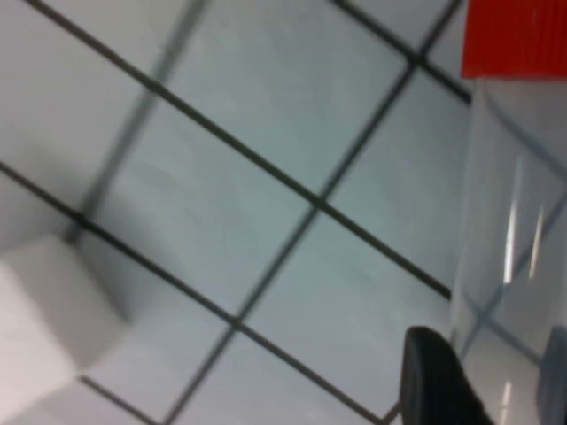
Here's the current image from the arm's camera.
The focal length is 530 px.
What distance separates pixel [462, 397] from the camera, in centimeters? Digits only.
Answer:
8.6
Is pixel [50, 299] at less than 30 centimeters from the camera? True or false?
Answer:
True.
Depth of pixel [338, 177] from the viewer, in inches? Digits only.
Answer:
5.9
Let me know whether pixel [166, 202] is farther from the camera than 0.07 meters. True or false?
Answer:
True.
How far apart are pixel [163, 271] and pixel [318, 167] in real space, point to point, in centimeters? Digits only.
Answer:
5.6
